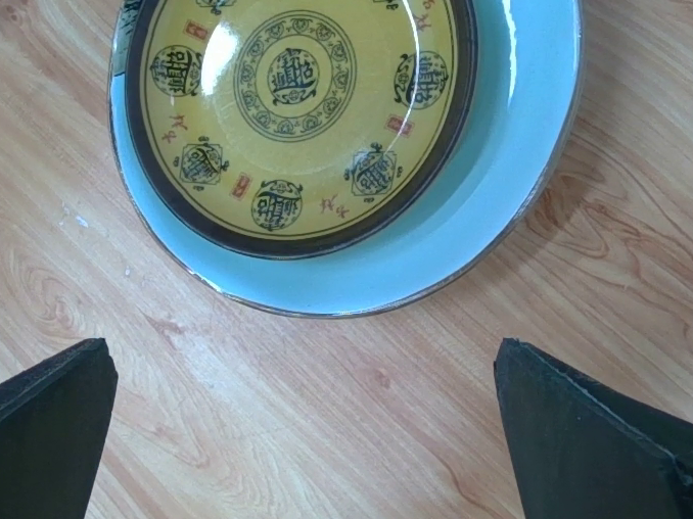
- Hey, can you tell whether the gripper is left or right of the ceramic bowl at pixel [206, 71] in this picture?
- Right
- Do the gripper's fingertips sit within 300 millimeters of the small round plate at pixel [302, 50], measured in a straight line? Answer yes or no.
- Yes
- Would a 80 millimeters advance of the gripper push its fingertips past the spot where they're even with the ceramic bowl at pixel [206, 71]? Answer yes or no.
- No
